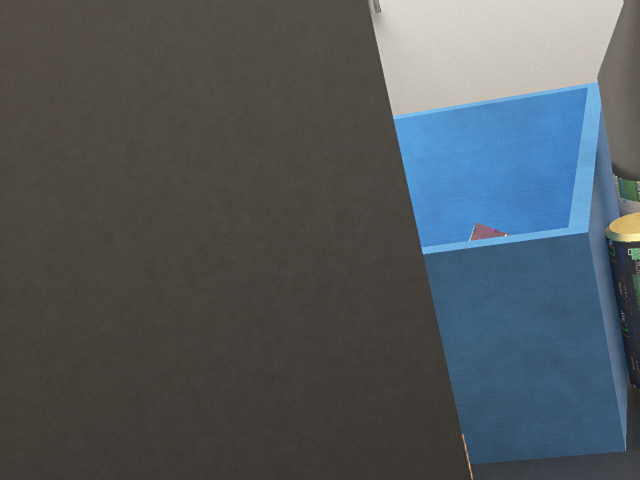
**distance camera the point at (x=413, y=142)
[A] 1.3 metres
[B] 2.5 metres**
[A]

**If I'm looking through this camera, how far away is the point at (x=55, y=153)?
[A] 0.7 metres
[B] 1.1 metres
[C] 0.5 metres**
[C]

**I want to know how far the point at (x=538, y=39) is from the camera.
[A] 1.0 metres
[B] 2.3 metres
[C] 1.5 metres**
[B]

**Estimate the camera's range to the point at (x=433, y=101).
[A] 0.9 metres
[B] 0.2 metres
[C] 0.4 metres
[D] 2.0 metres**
[D]

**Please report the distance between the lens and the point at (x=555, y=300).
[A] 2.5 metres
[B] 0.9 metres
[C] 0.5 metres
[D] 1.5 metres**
[B]

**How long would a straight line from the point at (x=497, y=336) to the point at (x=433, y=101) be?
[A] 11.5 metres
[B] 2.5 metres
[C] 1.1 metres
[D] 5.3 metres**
[C]

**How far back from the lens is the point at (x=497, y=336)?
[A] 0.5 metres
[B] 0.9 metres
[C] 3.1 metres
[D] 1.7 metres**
[B]

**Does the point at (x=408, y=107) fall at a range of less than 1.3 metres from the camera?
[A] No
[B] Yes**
[A]

